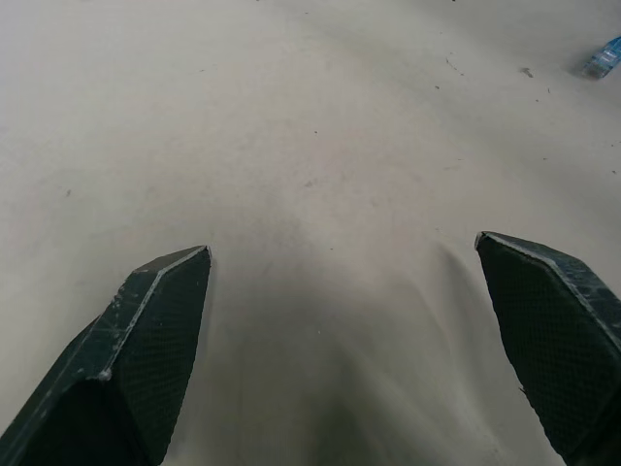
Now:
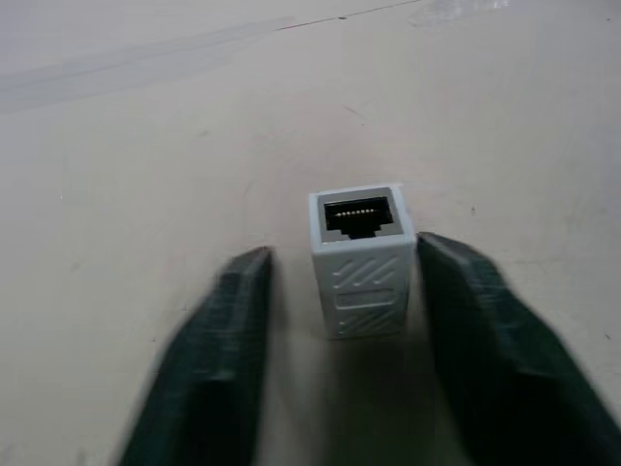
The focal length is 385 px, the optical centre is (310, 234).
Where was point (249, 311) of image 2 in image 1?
on the gripper
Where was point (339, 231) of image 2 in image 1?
out of view
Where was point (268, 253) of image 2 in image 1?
on the gripper
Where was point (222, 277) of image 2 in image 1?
on the gripper
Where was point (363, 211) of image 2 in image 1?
out of view
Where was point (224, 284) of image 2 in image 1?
on the gripper
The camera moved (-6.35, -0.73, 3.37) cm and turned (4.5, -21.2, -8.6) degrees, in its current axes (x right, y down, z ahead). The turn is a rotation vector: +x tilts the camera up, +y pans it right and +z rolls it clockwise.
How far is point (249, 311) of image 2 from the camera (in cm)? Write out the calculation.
In image 1: it moves with the camera, so can't triangulate
Depth ≈ 7.2 cm
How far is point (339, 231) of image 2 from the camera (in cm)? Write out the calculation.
In image 1: out of view, so can't triangulate
Depth ≈ 8.7 cm
